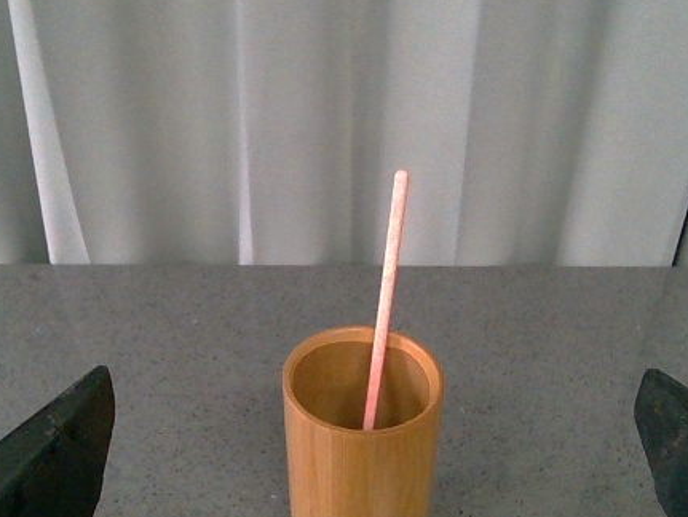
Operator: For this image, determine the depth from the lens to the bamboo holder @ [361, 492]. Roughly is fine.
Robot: 32cm
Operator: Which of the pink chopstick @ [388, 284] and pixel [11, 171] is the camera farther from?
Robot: pixel [11, 171]
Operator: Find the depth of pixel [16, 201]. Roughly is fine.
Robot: 64cm
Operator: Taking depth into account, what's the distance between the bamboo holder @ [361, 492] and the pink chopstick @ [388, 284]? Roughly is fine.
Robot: 11cm
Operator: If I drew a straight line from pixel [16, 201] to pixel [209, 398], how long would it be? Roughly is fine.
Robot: 33cm
